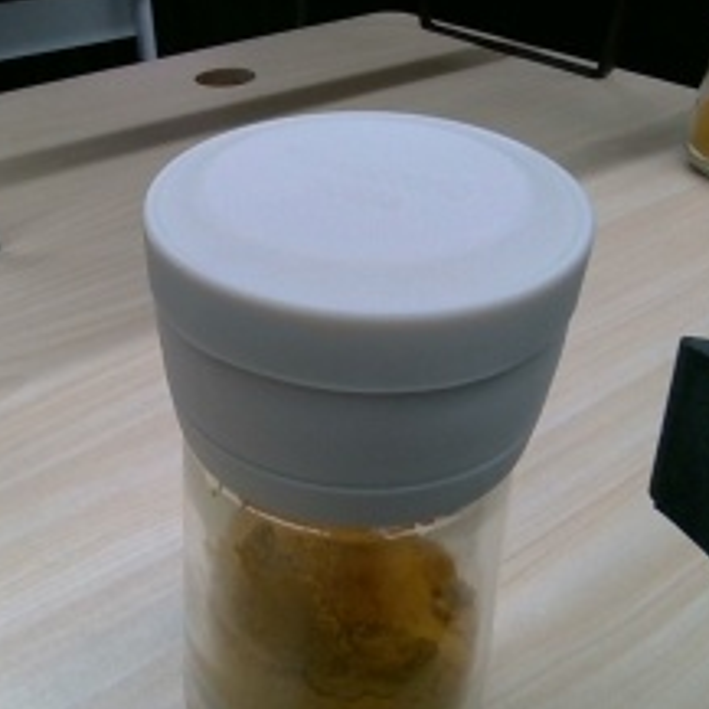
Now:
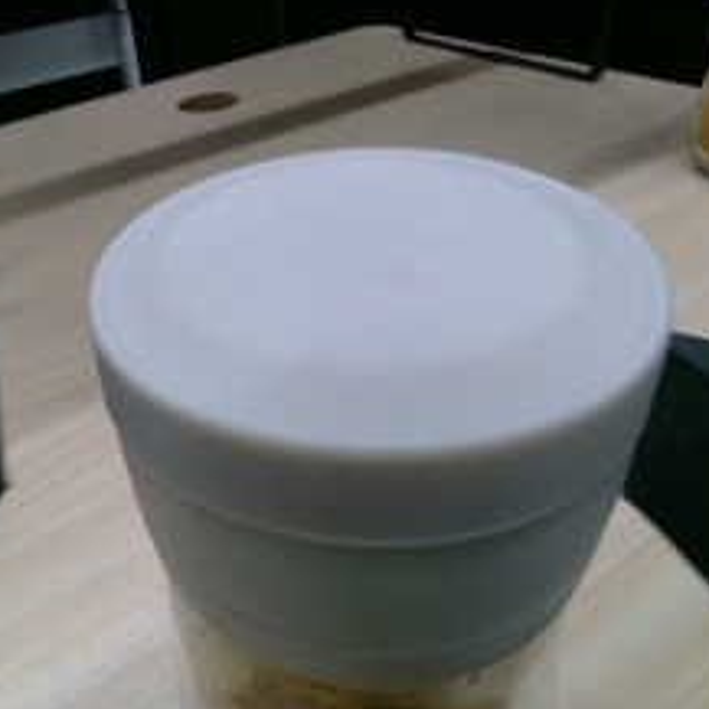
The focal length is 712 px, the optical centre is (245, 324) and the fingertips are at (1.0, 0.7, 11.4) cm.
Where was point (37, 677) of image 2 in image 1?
[50, 581]
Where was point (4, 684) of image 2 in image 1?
[21, 585]
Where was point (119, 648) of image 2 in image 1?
[124, 560]
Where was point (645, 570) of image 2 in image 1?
[603, 517]
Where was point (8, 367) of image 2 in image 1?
[25, 314]
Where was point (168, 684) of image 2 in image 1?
[169, 591]
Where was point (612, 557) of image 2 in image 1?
[574, 505]
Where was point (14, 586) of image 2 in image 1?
[31, 503]
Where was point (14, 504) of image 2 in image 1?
[31, 434]
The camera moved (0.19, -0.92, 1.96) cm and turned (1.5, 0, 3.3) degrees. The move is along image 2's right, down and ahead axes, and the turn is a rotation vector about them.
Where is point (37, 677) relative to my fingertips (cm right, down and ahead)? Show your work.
In image 1: (50, 581)
Lens distortion: small
Without the rotation = (50, 581) rotated by (-1.5, 0, -3.3) degrees = (64, 613)
Shift in y = 613 - 677 = -64 px
Pixels from centre = 613 - 324 = 289 px
Depth = (focal length * move down - pixels from centre * move ahead) / shift = (712 * (-0.92) - 289 * 1.96) / (-64) = (-655.04 - 566.44) / (-64) = -1221.48 / (-64) = 19.1 cm
Right of the camera = (x - centre x) * depth / focal length = (37 - 245) * 19.1 / 712 = -5.6 cm
Down from the camera = (y - centre y) * depth / focal length = (677 - 324) * 19.1 / 712 = 9.5 cm
Offset = (right, down, depth) - fingertips = (-5.6, 9.5, 19.1) - (1.0, 0.7, 11.4) = (-6.6, 8.8, 7.7) cm
Between the fingers? no
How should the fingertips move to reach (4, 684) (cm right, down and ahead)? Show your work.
In image 1: (21, 585)
Lens distortion: small
Without the rotation = (21, 585) rotated by (-1.5, 0, -3.3) degrees = (35, 619)
Shift in y = 619 - 684 = -65 px
Pixels from centre = 619 - 324 = 295 px
Depth = (focal length * move down - pixels from centre * move ahead) / shift = (712 * (-0.92) - 295 * 1.96) / (-65) = (-655.04 - 578.2) / (-65) = -1233.24 / (-65) = 19.0 cm
Right of the camera = (x - centre x) * depth / focal length = (4 - 245) * 19.0 / 712 = -6.4 cm
Down from the camera = (y - centre y) * depth / focal length = (684 - 324) * 19.0 / 712 = 9.6 cm
Offset = (right, down, depth) - fingertips = (-6.4, 9.6, 19.0) - (1.0, 0.7, 11.4) = (-7.4, 8.9, 7.6) cm
Between the fingers? no
